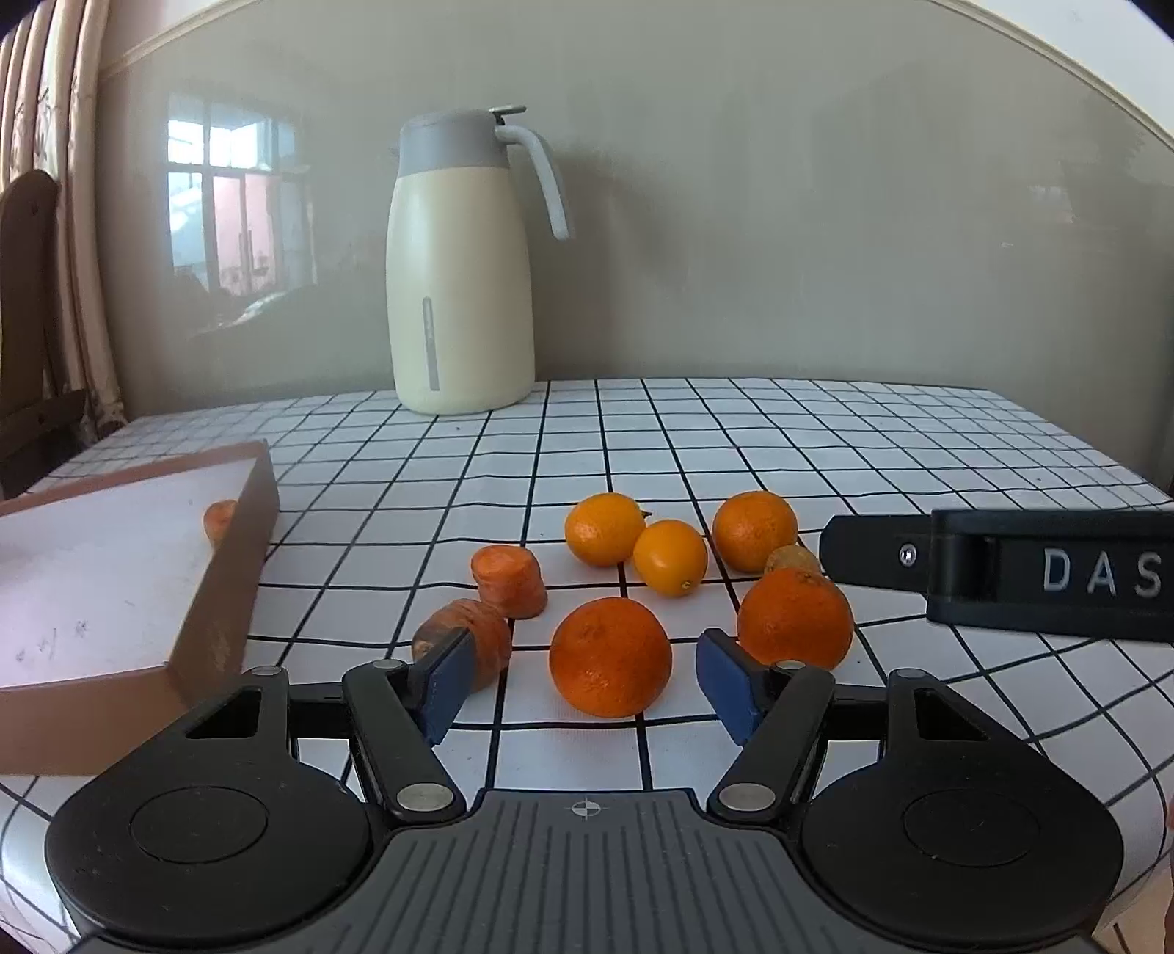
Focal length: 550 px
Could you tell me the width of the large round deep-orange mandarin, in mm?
39 mm
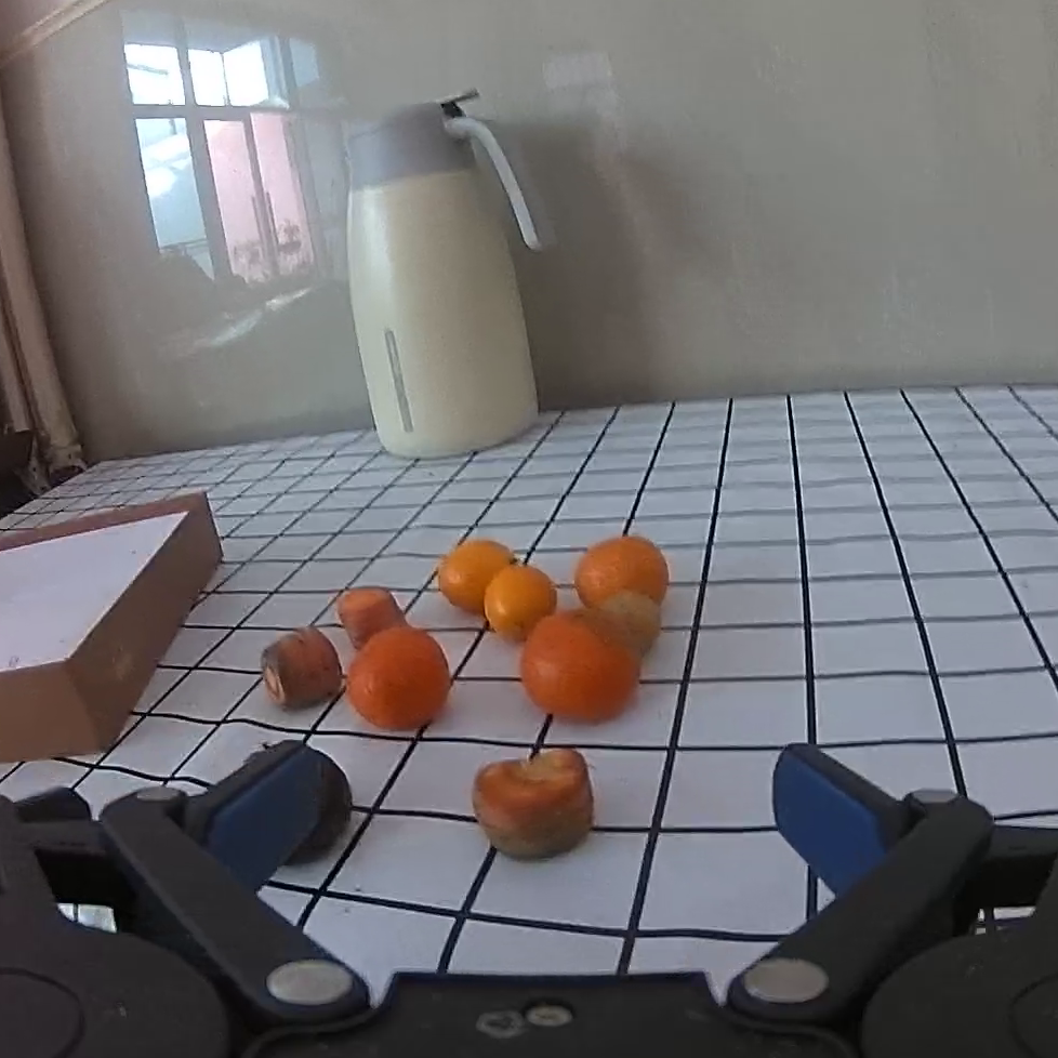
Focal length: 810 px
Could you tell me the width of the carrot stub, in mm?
34 mm
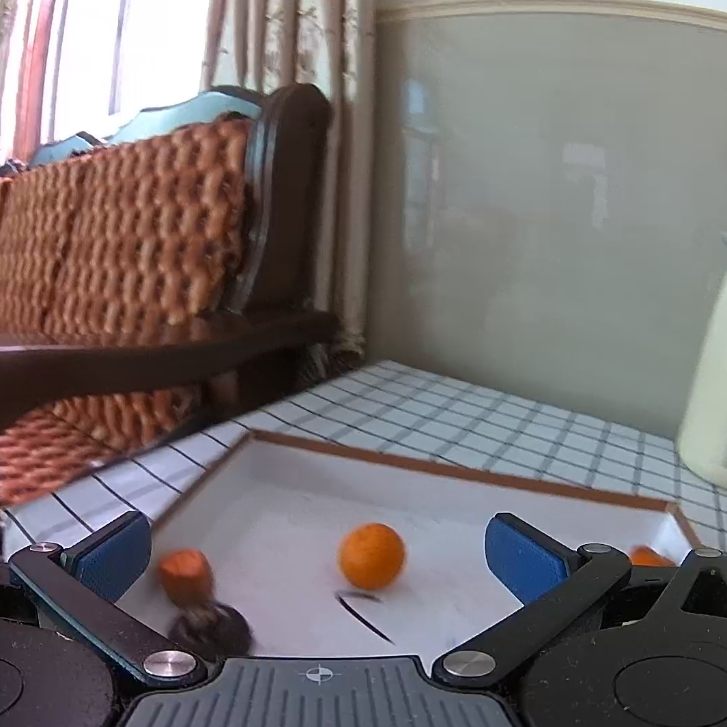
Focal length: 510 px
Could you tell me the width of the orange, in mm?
41 mm
